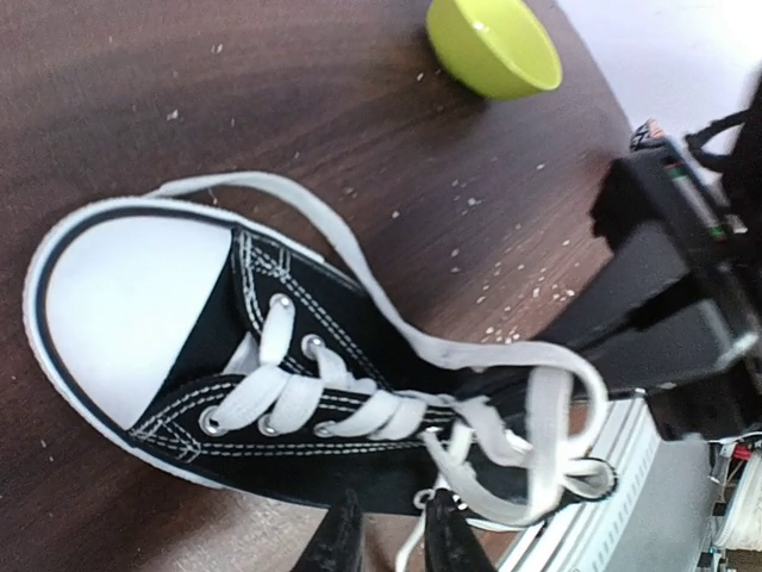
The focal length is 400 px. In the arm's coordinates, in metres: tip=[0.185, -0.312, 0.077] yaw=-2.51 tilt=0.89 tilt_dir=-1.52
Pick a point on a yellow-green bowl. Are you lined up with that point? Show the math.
Yellow-green bowl: at (493, 66)
Going straight down, the gripper lands at: (334, 484)
Gap right in the picture: about 0.084 m
Gap up in the picture: about 0.221 m
Picture right, in the arm's axes = (cos(yaw), sin(yaw)) = (cos(-2.51), sin(-2.51)) = (-0.807, -0.590)
Picture up, in the arm's axes = (-sin(yaw), cos(yaw)) = (0.590, -0.807)
Move = gap right * picture right + gap up * picture up = 0.084 * (-0.807, -0.590) + 0.221 * (0.590, -0.807) = (0.063, -0.228) m
Target = tip + move = (0.185, -0.312) + (0.063, -0.228) = (0.248, -0.540) m
Length of the move = sqrt(0.063^2 + (-0.228)^2) = 0.237 m
Lined up (within 0.02 m)? 0.237 >= 0.02, so no
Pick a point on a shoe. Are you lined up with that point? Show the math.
Shoe: at (242, 366)
Going straight down, the gripper lands at: (334, 484)
Gap right in the picture: about -0.034 m
Gap up in the picture: about 0.036 m
Picture right, in the arm's axes = (cos(yaw), sin(yaw)) = (cos(-2.51), sin(-2.51)) = (-0.807, -0.590)
Picture up, in the arm's axes = (-sin(yaw), cos(yaw)) = (0.590, -0.807)
Move = gap right * picture right + gap up * picture up = -0.034 * (-0.807, -0.590) + 0.036 * (0.590, -0.807) = (0.049, -0.009) m
Target = tip + move = (0.185, -0.312) + (0.049, -0.009) = (0.234, -0.321) m
Length of the move = sqrt(0.049^2 + (-0.009)^2) = 0.050 m
Lined up (within 0.02 m)? 0.050 >= 0.02, so no
